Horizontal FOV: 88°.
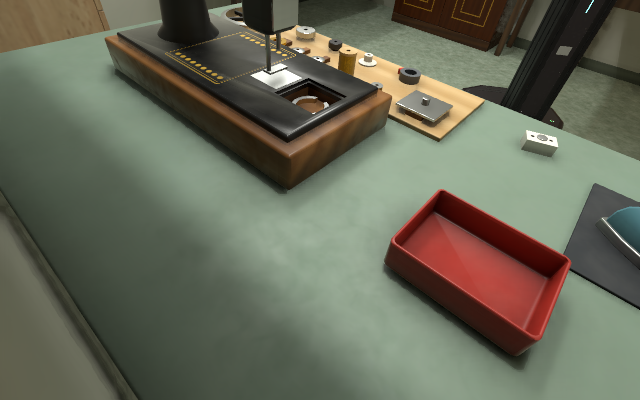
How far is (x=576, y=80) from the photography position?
2.591m

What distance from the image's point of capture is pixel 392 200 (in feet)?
1.244

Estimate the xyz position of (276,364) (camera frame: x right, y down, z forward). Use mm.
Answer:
(-32, 123, 247)

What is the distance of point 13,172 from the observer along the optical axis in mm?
368

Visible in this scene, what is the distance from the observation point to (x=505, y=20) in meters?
2.831

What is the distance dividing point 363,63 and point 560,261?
1.507ft

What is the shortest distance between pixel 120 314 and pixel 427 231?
0.947 feet

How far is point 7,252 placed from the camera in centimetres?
23.3

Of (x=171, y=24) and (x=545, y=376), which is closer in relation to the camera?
(x=545, y=376)

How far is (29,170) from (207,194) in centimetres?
20.4

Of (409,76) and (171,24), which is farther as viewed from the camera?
(409,76)

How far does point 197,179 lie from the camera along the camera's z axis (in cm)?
38.1

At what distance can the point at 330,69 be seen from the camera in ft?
1.547

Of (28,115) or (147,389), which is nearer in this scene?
(147,389)

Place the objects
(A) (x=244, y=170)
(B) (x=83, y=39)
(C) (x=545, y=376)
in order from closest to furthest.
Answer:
(C) (x=545, y=376) → (A) (x=244, y=170) → (B) (x=83, y=39)

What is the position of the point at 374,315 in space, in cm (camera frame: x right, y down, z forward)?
(4.6, 9.7, 28.0)

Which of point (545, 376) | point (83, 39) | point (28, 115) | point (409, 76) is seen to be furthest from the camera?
point (83, 39)

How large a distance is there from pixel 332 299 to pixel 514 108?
153.4cm

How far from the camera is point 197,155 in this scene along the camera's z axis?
411 millimetres

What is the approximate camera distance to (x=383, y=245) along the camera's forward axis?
0.333 meters

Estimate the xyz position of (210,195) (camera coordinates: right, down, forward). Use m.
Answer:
(-0.120, -0.005, 0.364)

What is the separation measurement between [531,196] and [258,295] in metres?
0.341

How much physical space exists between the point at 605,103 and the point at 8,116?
3142 millimetres
